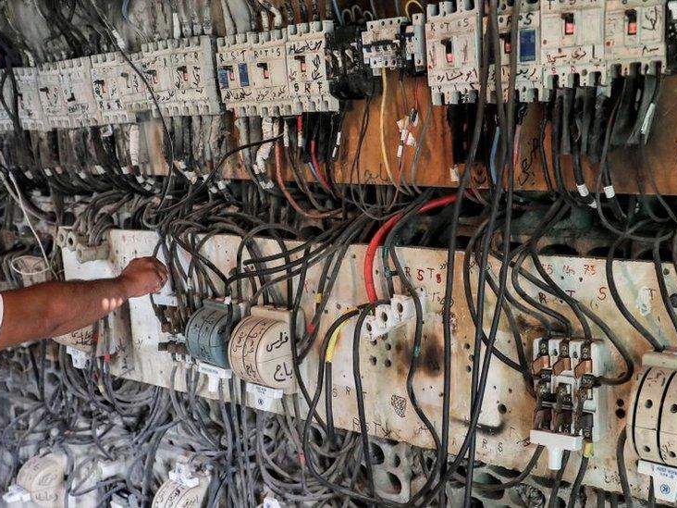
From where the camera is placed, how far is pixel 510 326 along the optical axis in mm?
1100

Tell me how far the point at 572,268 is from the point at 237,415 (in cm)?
91

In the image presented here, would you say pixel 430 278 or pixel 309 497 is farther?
pixel 309 497

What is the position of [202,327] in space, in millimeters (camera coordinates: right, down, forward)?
(-275, 148, 1415)

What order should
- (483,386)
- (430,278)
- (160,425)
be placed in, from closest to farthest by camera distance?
(483,386) < (430,278) < (160,425)

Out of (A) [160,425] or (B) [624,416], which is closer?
(B) [624,416]

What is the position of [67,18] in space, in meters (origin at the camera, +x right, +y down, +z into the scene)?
(-0.62, -0.54, 1.63)

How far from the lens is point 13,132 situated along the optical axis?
6.21 ft

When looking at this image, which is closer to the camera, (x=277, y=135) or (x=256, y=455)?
(x=277, y=135)

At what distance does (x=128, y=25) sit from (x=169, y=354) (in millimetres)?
738

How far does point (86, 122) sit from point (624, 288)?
1.25 m

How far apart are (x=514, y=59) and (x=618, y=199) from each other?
1.08 ft

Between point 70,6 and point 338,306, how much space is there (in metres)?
0.96

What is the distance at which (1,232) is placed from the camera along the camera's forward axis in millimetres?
2156

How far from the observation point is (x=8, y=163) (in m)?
1.93

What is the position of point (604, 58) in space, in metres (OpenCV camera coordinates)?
(0.34, -0.25, 0.87)

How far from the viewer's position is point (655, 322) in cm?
99

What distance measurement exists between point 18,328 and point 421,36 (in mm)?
856

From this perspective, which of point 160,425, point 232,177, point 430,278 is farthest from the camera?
point 160,425

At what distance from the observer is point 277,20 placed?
4.04 ft

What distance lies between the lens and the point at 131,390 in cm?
190

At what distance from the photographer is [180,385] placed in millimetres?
1645

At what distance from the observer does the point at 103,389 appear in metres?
1.90
